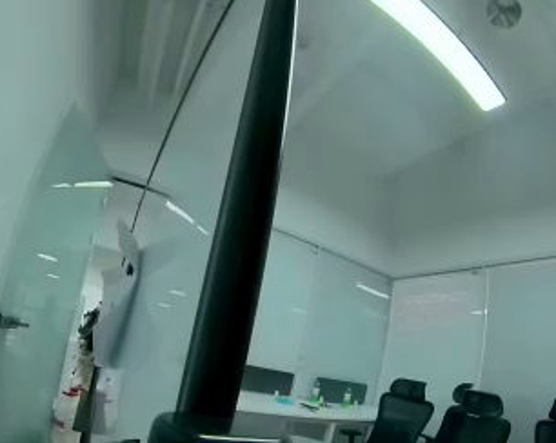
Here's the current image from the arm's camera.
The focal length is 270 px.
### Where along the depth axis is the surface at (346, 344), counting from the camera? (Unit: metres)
2.58

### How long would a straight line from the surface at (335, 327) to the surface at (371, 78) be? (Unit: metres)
2.20

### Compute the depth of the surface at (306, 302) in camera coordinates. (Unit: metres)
2.52

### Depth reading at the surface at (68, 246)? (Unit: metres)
1.48

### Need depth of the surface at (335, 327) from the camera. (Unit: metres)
2.58

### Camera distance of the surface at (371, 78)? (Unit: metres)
2.37

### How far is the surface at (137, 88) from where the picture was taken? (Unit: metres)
2.34

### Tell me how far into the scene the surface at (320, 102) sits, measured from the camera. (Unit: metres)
2.67

